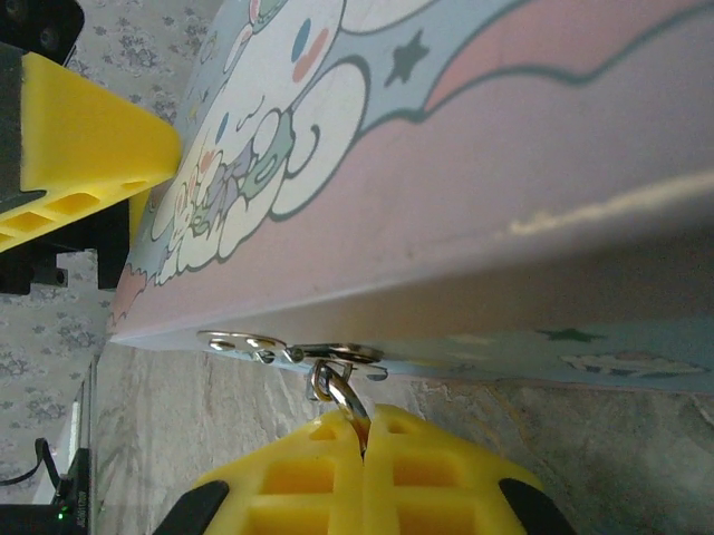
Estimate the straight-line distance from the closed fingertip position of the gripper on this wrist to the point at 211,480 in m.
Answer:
0.037

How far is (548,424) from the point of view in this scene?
94mm

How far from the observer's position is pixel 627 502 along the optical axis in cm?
7.8

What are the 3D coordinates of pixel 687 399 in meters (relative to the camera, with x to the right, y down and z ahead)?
(0.058, 0.023, 0.076)

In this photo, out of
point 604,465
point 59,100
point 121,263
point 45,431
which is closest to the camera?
point 604,465

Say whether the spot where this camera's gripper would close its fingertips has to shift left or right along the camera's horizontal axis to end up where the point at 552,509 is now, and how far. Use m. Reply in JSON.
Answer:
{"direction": "right", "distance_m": 0.024}

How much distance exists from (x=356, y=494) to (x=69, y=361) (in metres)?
0.716

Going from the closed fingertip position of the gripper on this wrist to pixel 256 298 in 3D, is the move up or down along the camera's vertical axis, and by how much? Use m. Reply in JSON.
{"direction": "up", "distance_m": 0.032}

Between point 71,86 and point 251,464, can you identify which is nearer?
point 251,464

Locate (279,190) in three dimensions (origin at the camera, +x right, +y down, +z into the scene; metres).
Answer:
(-0.011, -0.011, 0.060)

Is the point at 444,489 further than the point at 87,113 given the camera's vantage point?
No

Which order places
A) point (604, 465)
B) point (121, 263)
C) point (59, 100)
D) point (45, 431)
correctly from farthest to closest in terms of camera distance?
point (45, 431) > point (121, 263) > point (59, 100) > point (604, 465)

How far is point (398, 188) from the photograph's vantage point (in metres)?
0.039

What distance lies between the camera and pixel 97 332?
639 mm

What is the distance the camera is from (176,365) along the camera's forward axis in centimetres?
31.3

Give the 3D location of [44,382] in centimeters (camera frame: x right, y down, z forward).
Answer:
(-45.2, 16.5, 62.0)

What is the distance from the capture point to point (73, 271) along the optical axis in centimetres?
60.5

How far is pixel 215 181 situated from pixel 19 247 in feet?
0.421

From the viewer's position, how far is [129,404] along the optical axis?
15.11 inches

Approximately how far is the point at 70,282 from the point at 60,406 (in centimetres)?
19.1

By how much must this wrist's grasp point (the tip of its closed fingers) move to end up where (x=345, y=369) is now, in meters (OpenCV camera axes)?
(-0.004, -0.013, 0.001)

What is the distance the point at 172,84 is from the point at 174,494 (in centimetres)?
56.2

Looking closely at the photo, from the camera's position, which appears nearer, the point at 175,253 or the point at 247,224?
the point at 247,224

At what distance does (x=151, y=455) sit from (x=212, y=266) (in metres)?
0.280

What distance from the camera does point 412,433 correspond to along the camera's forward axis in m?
0.080

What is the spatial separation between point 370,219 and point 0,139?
10.6 cm

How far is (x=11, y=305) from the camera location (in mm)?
578
